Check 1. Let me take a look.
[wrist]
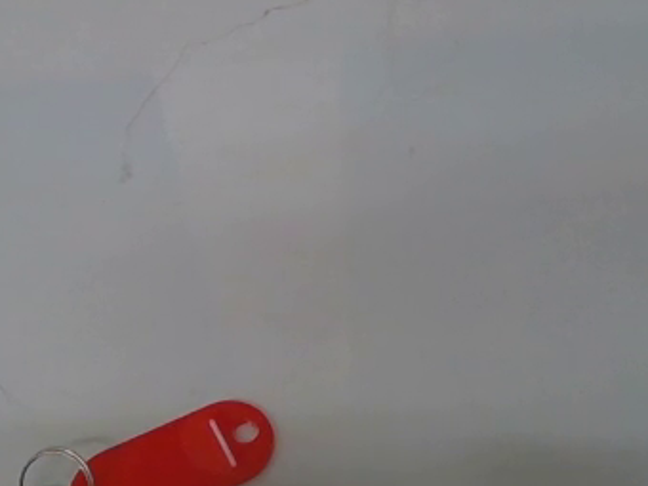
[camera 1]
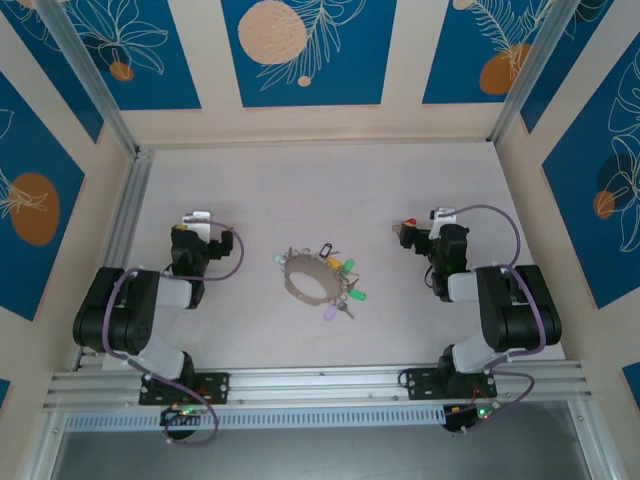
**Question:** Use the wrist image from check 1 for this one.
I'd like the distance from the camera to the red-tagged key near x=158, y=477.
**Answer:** about 16.0 cm

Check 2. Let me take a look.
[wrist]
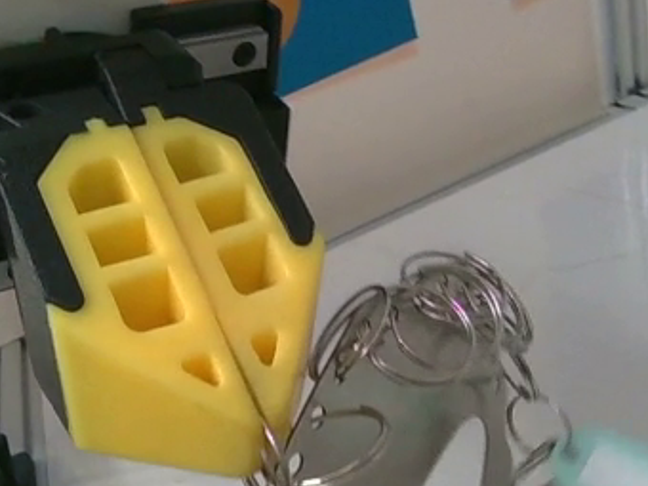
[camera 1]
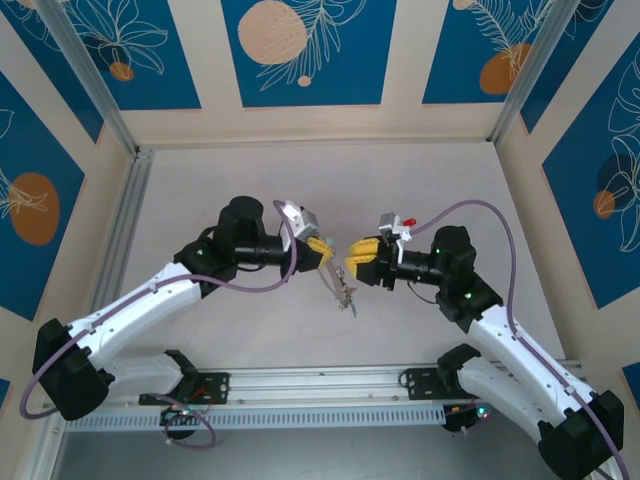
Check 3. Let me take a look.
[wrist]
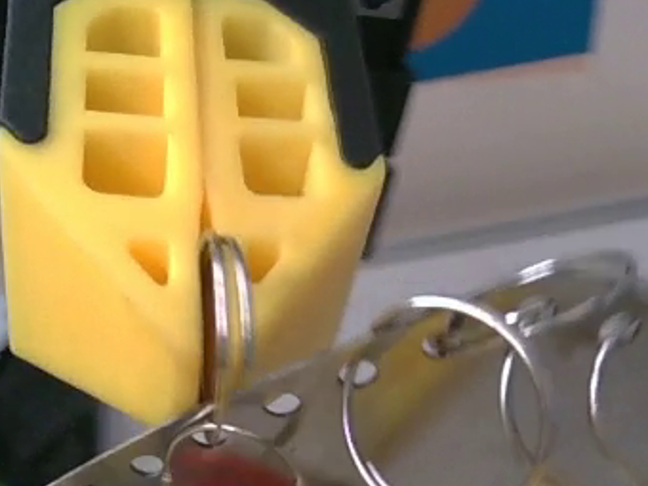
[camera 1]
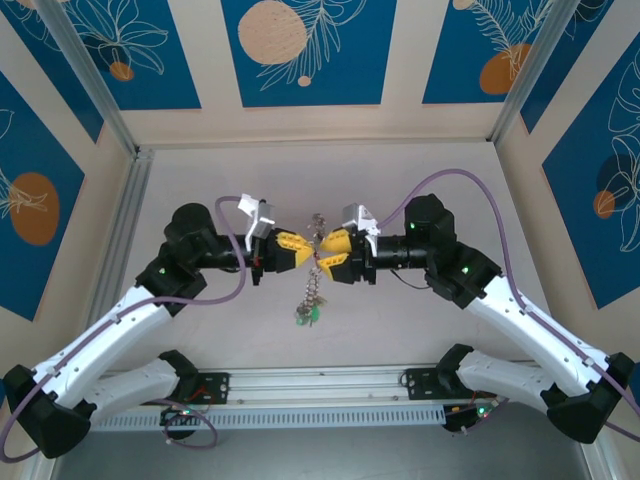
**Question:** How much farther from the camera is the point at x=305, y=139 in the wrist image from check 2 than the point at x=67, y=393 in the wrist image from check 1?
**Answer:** 62.7 cm

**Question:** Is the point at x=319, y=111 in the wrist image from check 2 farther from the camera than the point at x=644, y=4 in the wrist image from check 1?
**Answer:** yes

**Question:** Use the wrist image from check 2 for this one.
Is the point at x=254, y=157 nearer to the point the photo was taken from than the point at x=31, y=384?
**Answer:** yes

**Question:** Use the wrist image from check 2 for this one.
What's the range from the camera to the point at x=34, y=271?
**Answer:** about 11.6 cm

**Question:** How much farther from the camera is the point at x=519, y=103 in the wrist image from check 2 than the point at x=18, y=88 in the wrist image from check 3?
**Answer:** 80.5 cm

